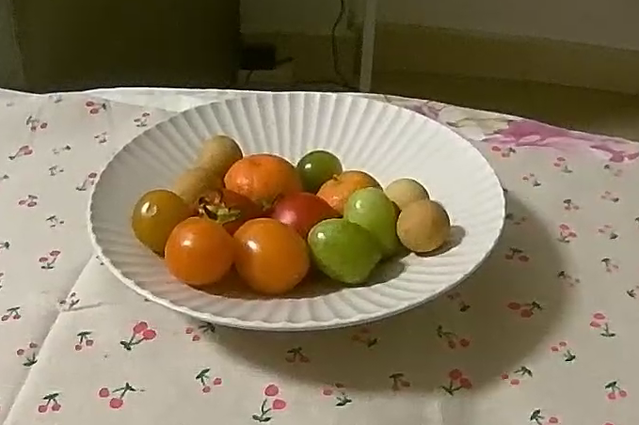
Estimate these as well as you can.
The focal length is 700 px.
**Question:** how wide would u say the green tomato @ <345, 249> is
[A] 5.0 centimetres [B] 12.1 centimetres [C] 7.8 centimetres [D] 3.2 centimetres
**Answer:** [D]

**Question:** Estimate depth: the green tomato @ <345, 249>.
[A] 30.9 centimetres [B] 49.8 centimetres
**Answer:** [A]

**Question:** Given the orange fruit @ <263, 177> and the white ribbed plate, return the one closer to the camera.
[A] the orange fruit [B] the white ribbed plate
**Answer:** [A]

